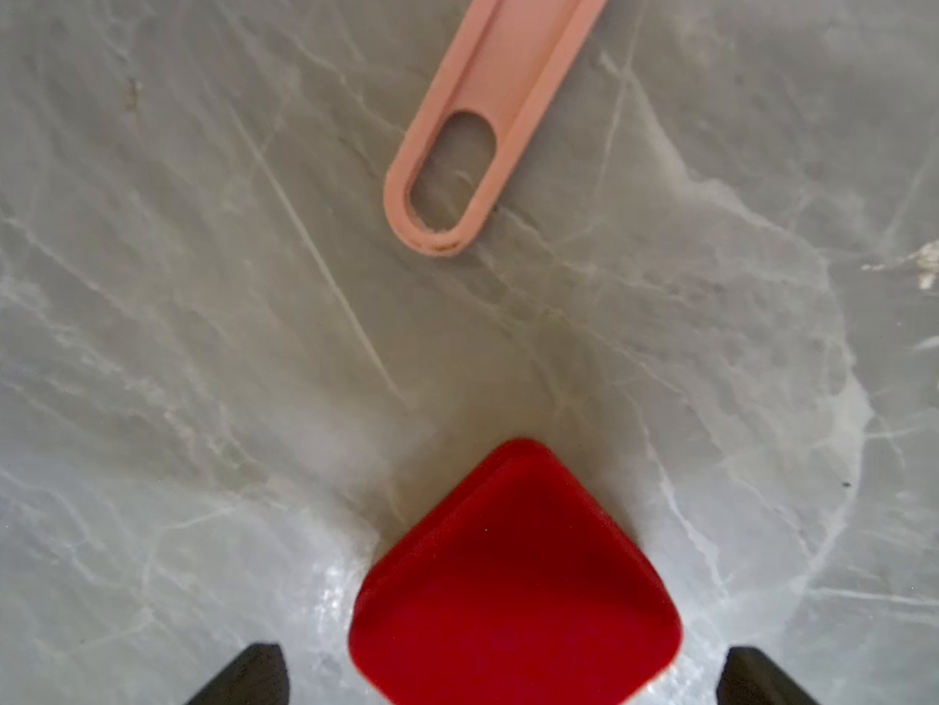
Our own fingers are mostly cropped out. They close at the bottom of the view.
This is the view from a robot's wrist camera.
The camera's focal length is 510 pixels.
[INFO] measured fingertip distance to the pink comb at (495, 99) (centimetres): 10.5
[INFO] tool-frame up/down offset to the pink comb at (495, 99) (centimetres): up by 9.0
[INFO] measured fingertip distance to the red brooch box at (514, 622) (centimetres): 1.4
